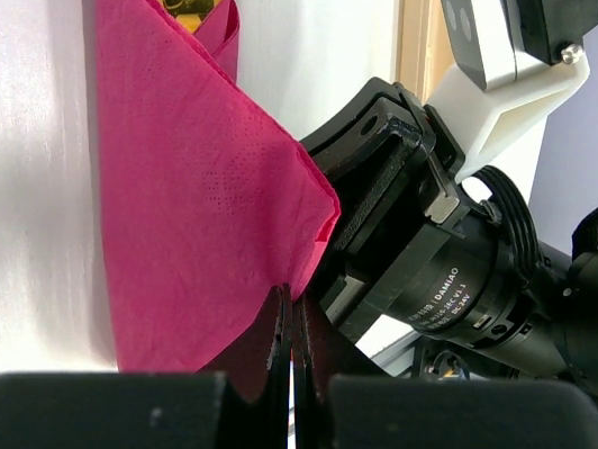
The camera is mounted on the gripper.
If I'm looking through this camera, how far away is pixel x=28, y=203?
about 15.9 centimeters
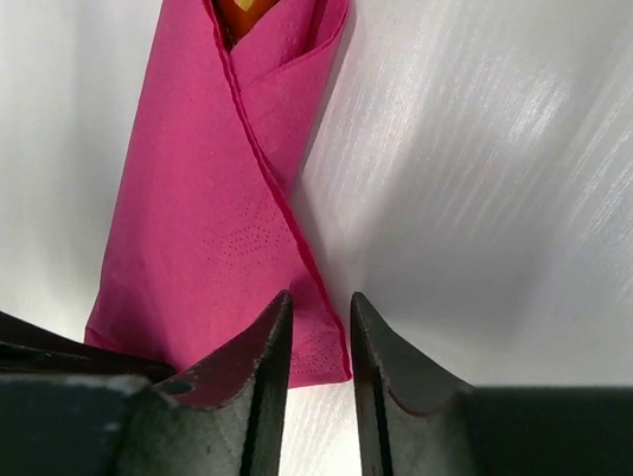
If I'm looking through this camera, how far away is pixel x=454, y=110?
about 11.9 centimeters
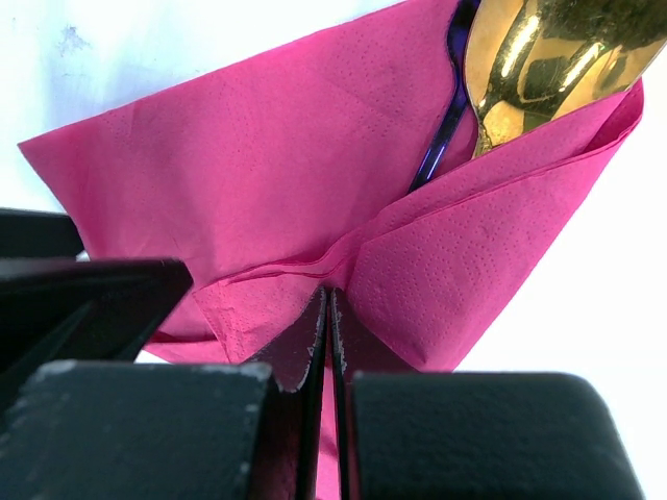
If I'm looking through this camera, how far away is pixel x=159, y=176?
about 14.8 centimeters
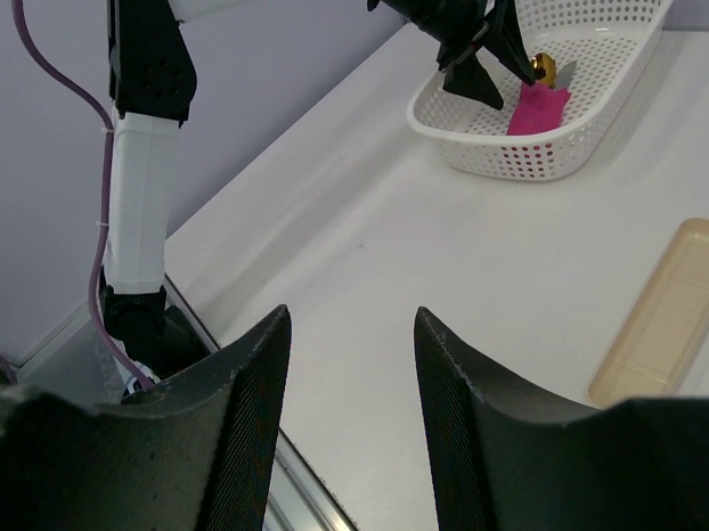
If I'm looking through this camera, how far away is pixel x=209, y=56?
about 75.6 centimeters
